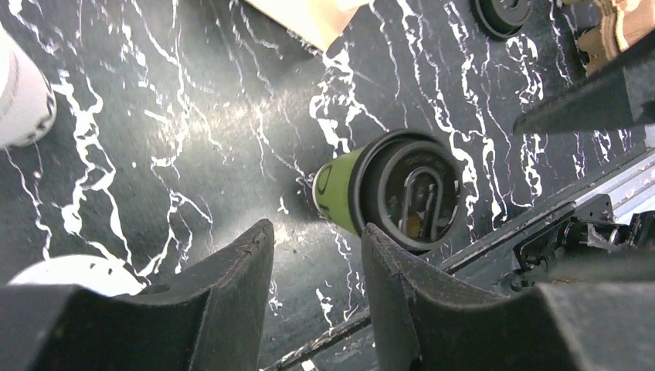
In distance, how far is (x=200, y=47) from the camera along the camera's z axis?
27.4cm

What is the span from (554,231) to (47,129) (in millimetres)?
552

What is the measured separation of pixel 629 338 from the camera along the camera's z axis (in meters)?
0.03

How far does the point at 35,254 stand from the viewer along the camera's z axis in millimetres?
235

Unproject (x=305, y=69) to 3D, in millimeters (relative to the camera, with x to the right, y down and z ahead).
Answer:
(-15, -110, 309)

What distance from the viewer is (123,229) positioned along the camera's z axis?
25.6cm

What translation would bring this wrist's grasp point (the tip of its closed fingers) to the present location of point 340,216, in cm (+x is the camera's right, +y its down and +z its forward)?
(1.6, 0.2, 9.2)

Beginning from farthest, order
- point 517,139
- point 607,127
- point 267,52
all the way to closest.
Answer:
point 517,139, point 267,52, point 607,127

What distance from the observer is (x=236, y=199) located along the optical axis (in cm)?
28.8

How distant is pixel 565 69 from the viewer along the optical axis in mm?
453

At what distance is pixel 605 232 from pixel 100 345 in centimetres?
52.5

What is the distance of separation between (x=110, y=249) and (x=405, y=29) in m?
0.34

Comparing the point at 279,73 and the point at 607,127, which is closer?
the point at 607,127

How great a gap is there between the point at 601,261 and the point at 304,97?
38.4cm

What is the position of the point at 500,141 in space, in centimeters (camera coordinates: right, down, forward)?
(21.9, -5.8, 40.8)

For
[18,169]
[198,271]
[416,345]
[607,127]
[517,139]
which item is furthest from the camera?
[517,139]

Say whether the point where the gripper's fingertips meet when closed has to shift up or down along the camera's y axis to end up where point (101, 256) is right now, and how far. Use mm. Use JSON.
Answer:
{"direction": "down", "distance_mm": 34}

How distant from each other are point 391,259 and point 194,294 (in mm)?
55

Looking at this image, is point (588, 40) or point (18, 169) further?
point (588, 40)

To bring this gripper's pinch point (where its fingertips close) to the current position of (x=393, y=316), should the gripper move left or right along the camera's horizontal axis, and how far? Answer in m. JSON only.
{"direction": "right", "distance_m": 0.020}

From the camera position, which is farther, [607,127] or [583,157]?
[583,157]

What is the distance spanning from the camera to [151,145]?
262 millimetres

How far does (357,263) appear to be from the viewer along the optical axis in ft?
1.10

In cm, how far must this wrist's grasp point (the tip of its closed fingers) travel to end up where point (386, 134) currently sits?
9.7

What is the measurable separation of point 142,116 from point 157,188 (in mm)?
58

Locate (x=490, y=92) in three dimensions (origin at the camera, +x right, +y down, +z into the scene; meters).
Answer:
(0.203, -0.116, 0.399)

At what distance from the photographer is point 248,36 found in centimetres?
28.9
